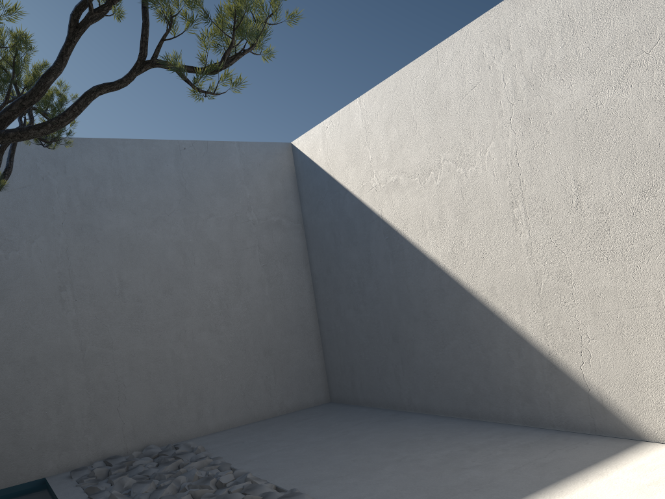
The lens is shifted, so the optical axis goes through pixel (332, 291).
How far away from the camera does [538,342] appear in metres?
3.72

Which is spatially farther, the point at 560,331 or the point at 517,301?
the point at 517,301

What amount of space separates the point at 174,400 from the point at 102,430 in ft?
2.08

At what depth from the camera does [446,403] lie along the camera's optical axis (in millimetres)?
4523

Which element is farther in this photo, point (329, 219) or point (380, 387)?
point (329, 219)

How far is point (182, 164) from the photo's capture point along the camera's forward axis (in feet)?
17.7

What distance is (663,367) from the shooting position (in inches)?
121

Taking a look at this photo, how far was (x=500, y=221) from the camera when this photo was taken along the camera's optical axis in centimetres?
387

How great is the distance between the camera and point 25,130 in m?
1.44

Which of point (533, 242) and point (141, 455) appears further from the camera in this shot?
point (141, 455)

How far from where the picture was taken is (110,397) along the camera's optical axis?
486 centimetres

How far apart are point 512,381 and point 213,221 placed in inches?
123

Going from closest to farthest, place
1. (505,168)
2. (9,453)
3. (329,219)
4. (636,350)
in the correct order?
(636,350)
(505,168)
(9,453)
(329,219)

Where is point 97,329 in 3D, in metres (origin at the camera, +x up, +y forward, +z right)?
(-0.32, 4.86, -1.99)

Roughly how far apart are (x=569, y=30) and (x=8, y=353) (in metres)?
4.54

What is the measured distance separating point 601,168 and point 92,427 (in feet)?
13.9

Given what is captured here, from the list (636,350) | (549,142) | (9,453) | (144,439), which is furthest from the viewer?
(144,439)

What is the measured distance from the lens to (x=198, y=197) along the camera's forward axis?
5.45 meters

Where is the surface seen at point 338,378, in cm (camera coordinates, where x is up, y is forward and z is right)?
(-88, 581, 6)

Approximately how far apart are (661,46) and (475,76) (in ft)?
4.06

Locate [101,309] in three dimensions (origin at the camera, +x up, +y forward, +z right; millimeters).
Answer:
(-157, 4894, -1967)

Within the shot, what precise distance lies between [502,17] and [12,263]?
405 cm

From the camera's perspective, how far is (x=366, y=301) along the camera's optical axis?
17.2 ft
